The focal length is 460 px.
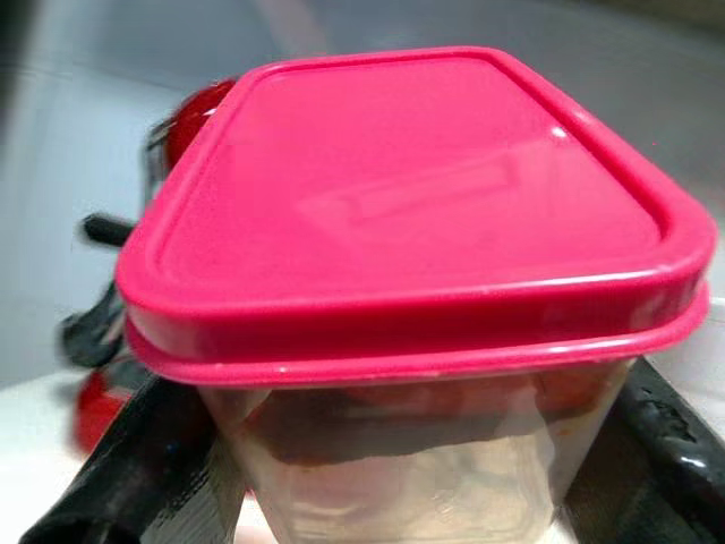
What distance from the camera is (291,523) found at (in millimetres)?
74

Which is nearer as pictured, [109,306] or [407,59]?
[407,59]

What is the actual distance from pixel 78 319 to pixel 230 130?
33.9 centimetres

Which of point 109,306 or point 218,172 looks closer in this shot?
point 218,172

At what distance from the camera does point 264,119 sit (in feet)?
0.27

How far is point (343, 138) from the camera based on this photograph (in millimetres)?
75

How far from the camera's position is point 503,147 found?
68 millimetres

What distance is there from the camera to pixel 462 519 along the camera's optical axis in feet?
0.24

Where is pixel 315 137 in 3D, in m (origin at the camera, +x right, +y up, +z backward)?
(-0.008, 0.021, -0.076)

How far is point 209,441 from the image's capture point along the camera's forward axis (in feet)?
0.20

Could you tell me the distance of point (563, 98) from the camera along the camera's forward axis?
76 mm

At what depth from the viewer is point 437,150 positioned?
0.228 ft

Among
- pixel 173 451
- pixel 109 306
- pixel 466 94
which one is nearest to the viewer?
pixel 173 451

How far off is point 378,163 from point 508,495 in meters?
0.05

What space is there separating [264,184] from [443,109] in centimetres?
3.6

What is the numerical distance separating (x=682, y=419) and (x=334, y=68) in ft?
0.29

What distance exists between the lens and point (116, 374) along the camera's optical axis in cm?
32.3

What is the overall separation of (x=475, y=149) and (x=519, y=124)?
0.035 ft

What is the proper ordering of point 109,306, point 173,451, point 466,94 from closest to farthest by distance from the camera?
point 173,451
point 466,94
point 109,306

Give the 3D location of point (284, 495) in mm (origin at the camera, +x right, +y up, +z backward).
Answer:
(-12, -35, -69)

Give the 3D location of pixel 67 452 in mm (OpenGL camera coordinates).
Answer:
(-189, -120, -290)

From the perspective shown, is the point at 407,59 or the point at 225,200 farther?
the point at 407,59
